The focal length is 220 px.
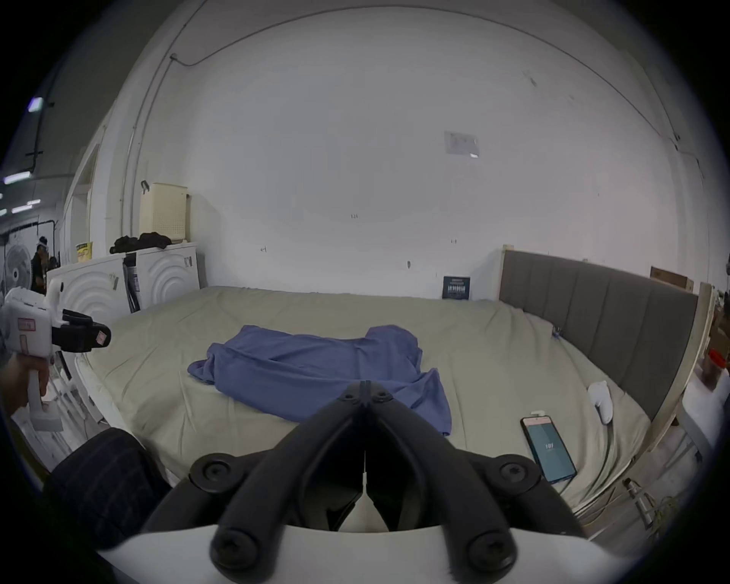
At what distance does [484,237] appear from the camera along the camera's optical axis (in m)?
1.187

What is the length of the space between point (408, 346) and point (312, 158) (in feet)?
4.196

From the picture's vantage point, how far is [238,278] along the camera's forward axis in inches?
57.60

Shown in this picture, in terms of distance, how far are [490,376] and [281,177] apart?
5.055ft

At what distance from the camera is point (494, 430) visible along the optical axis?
0.999 feet

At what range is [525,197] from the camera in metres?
1.078

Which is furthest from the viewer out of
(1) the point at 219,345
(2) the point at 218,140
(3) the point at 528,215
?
(2) the point at 218,140

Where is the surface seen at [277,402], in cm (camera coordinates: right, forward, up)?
(-17.7, 37.7, -22.2)

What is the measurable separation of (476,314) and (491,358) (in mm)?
379

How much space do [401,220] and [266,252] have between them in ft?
3.046

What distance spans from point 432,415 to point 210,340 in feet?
2.258

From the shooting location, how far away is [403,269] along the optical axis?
130.4cm

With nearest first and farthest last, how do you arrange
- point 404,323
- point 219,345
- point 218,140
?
point 219,345 → point 404,323 → point 218,140

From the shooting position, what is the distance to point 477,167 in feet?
3.571

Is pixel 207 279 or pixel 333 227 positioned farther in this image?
pixel 207 279

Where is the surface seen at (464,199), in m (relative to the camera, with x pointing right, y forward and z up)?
(0.606, 1.153, 0.567)

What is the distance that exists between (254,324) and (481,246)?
130.0 centimetres

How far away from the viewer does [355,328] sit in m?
0.759

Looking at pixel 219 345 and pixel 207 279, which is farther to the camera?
pixel 207 279

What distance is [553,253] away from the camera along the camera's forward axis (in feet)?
3.692

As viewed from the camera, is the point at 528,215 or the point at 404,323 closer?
the point at 404,323

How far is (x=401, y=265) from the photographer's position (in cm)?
129.9

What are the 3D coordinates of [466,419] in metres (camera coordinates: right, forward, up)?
(0.197, 0.343, -0.248)
